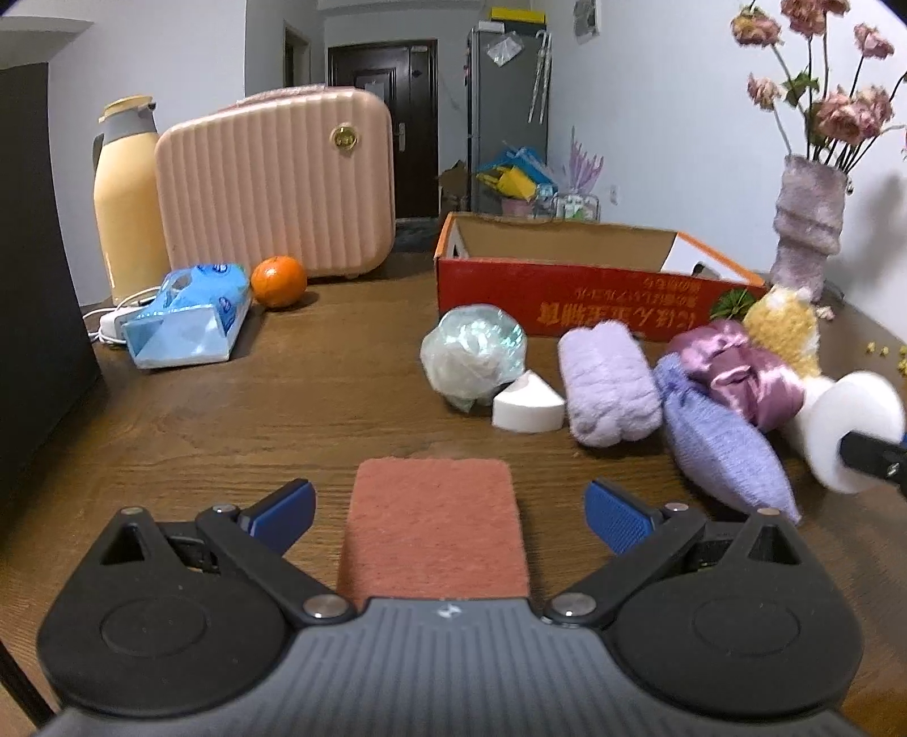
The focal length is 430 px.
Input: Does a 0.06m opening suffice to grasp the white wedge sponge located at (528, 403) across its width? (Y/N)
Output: Y
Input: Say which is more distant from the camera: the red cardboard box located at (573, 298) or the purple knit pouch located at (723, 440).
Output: red cardboard box
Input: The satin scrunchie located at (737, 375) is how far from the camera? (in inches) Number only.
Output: 7.9
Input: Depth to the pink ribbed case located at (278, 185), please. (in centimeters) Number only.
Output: 42.9
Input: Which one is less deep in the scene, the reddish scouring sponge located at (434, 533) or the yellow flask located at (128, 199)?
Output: reddish scouring sponge
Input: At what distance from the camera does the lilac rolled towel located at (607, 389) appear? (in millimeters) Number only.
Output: 223
